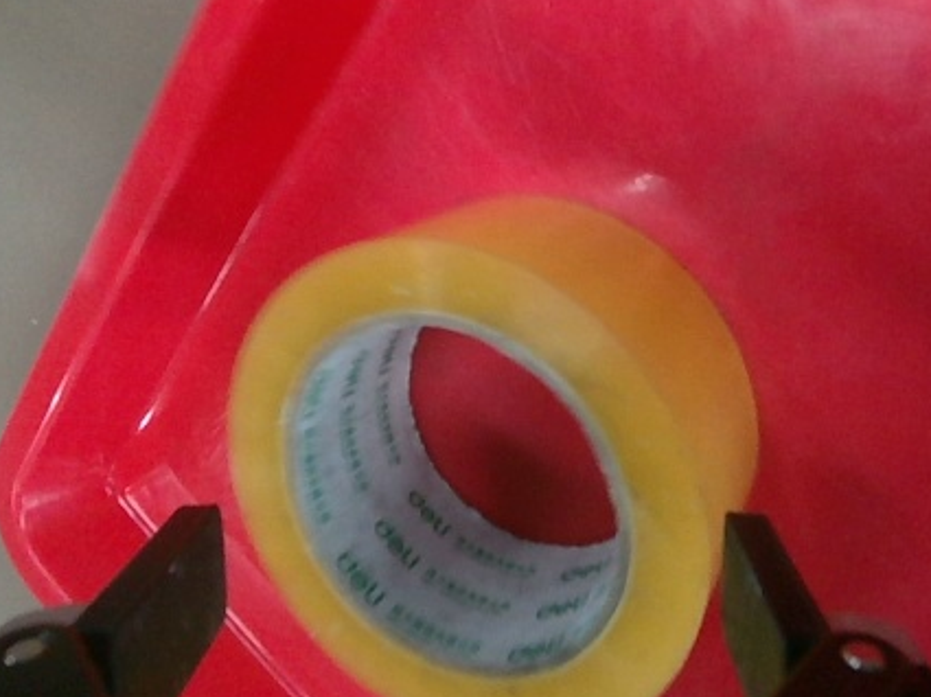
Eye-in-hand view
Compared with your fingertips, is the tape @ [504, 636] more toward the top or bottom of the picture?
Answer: Bottom
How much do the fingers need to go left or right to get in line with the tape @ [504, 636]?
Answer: Right by 0.4 centimetres
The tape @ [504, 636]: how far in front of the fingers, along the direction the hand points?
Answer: 2.3 centimetres
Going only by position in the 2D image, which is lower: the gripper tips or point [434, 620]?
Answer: Point [434, 620]
